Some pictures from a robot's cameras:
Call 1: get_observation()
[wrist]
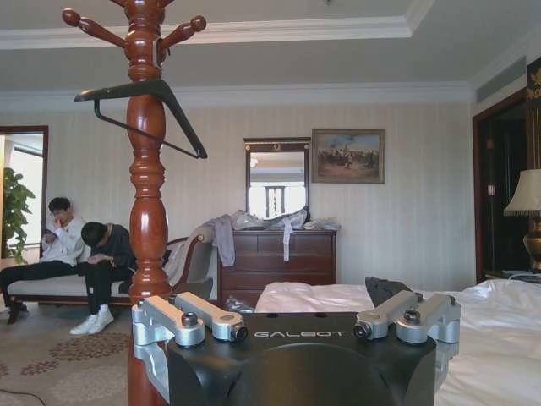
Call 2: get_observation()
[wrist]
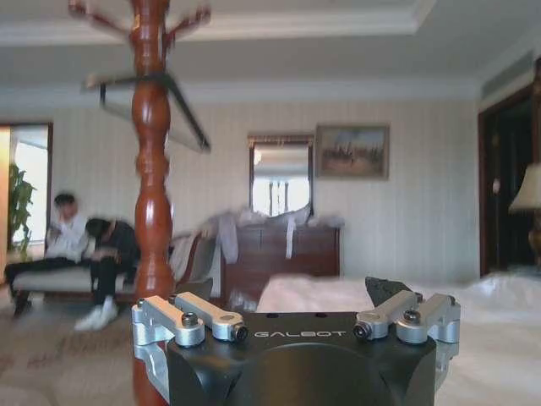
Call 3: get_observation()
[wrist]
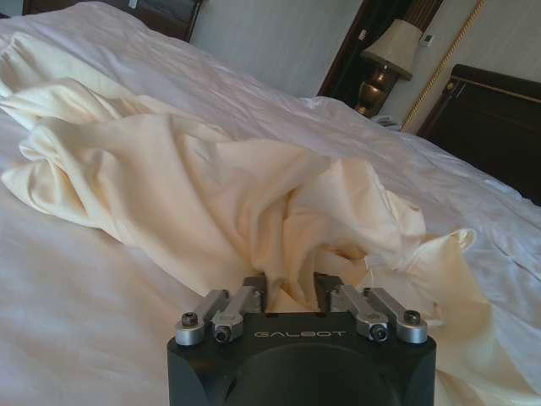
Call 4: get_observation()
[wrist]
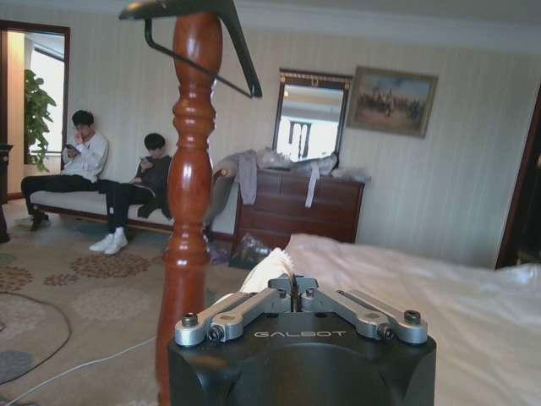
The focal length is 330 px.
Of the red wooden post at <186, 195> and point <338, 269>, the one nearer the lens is the red wooden post at <186, 195>.
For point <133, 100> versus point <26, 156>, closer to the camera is point <133, 100>.
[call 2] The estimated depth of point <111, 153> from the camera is 3.90 meters.
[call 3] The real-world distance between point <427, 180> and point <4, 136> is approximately 0.97 meters.
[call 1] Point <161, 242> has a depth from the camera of 0.72 meters.
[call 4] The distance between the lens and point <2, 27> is 3.70 meters.
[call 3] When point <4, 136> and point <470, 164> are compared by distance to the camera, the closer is point <4, 136>.
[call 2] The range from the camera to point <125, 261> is 3.28 meters.
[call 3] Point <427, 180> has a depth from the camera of 0.97 meters.
